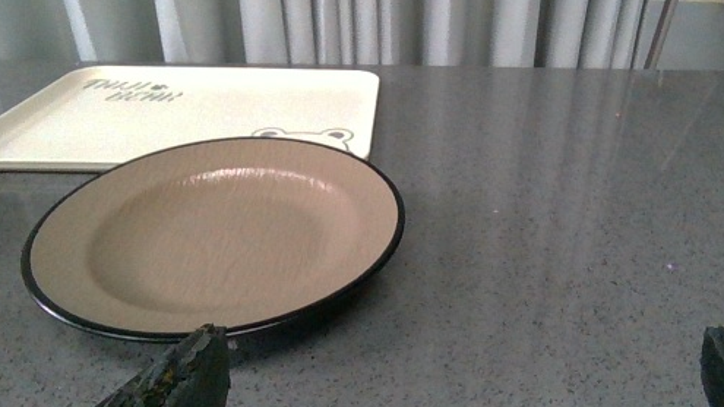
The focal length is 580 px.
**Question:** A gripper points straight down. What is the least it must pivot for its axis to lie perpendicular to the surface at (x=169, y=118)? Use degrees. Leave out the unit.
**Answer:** 1

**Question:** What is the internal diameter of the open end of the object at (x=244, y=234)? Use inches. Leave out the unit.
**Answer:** 8.2

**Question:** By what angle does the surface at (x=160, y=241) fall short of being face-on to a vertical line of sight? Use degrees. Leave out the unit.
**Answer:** 2

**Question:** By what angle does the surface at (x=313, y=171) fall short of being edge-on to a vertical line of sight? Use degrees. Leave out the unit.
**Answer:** 54

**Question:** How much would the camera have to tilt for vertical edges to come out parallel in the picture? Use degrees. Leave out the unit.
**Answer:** 30

